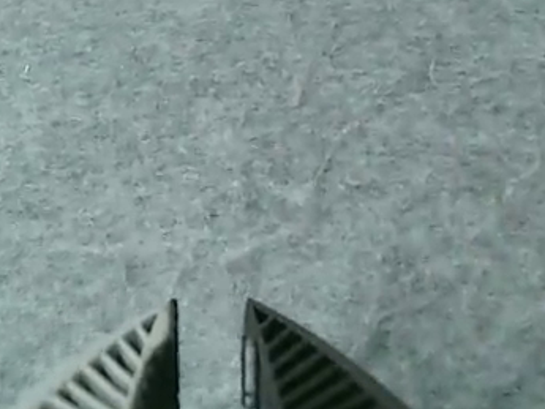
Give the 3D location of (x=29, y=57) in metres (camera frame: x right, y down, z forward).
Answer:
(-0.124, -0.075, 0.361)

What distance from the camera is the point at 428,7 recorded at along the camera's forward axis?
14.41 inches

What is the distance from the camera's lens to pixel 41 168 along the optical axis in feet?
1.028

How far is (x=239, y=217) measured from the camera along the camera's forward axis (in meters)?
0.288

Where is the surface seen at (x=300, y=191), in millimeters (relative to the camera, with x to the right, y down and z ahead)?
(12, -5, 295)

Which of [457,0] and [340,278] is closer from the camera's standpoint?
[340,278]

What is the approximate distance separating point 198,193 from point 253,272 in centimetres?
4.8

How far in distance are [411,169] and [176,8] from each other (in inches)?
6.37

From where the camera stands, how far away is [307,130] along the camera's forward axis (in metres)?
0.317

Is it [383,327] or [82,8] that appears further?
[82,8]

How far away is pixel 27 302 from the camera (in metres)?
0.270

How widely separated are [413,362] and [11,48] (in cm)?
25.9

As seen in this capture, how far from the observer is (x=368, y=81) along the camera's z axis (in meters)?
0.334

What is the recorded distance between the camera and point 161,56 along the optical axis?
355 mm

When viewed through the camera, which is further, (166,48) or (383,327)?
(166,48)

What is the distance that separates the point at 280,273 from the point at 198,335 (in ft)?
0.130

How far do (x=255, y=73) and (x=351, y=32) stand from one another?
0.181 ft

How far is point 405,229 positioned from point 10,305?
155 millimetres

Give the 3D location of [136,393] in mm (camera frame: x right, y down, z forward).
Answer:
(-20, 27, 102)

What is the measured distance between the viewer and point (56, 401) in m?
0.099

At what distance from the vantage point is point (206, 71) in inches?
13.59
